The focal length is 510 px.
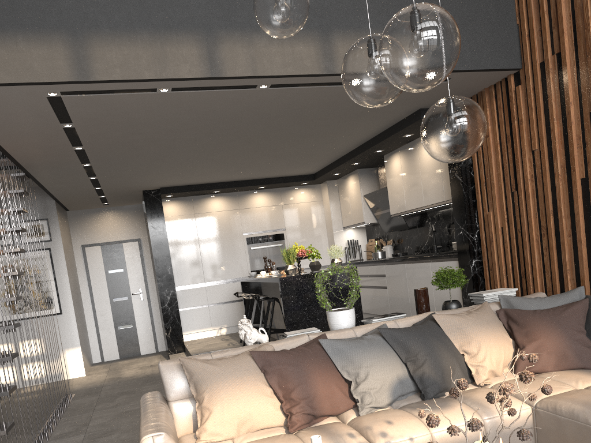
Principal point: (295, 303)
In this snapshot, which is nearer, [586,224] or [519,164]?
[586,224]

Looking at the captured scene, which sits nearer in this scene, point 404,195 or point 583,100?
point 583,100

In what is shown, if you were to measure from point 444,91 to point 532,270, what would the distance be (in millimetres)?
1804

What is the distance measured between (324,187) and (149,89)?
5.28 metres

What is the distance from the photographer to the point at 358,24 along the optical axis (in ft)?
12.4

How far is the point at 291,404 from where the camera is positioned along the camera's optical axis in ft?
9.43

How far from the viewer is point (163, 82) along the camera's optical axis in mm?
3473

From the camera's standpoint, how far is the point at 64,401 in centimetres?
608

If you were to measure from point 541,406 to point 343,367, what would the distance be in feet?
3.66

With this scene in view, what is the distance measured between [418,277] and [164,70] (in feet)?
12.6

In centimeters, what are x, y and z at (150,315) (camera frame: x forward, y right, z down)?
(903, -258, 22)

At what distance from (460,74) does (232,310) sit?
526 centimetres

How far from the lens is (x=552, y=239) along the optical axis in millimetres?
4179

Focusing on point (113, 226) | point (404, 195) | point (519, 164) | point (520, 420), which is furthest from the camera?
point (113, 226)

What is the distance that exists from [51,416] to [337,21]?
4.64 m

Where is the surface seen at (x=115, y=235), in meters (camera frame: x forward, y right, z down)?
(8.81, -3.15, -1.19)

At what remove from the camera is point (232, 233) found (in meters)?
8.33

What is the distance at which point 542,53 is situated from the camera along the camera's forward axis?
4.02 meters

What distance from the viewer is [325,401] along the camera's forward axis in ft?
9.61

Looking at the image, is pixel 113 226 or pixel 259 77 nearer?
pixel 259 77

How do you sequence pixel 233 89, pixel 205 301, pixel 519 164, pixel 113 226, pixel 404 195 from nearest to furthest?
pixel 233 89 < pixel 519 164 < pixel 404 195 < pixel 205 301 < pixel 113 226

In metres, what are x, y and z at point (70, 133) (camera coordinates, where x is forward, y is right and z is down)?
(4.34, -1.94, -1.46)

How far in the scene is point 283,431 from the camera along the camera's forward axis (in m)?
2.85
